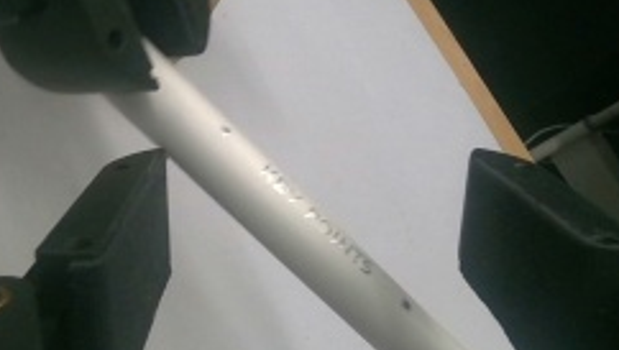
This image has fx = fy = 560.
Is it the case that the spot at column 259, row 343 is closer to the camera than the barrel @ column 318, row 231? Write 1 for yes and 0 for no.
0
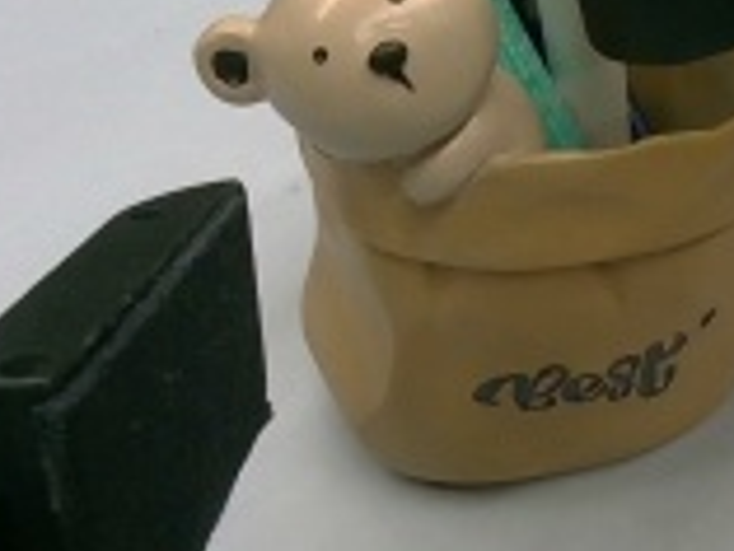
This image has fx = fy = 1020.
Is it the case that the spot at column 67, row 525 is closer to the camera than the tan pouch-shaped pen holder @ column 563, row 315? Write 1 for yes and 0 for no.
1
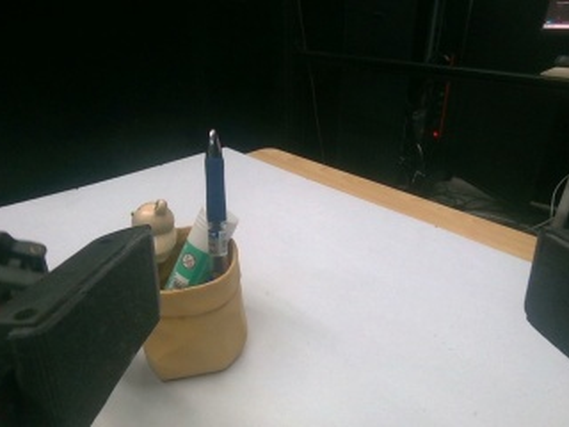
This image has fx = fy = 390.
Is it the case that the spot at column 77, row 180 is closer to the camera than the blue pen @ column 216, row 191? Write 1 for yes and 0 for no.
0
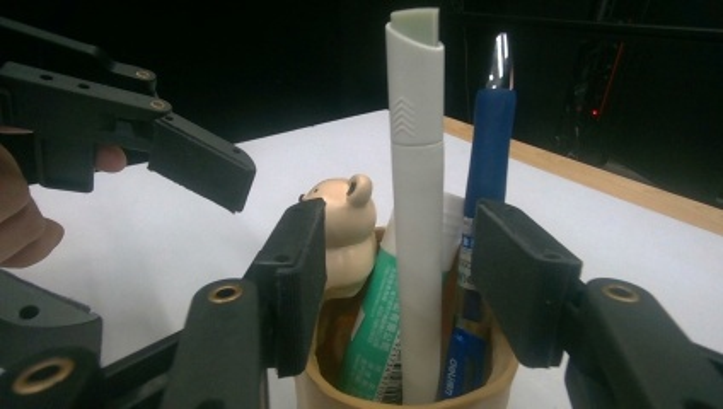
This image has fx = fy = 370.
Is it the case that the tall white pen @ column 418, row 212 is closer to the camera than the spot at column 694, row 282? Write 1 for yes and 0 for no.
1
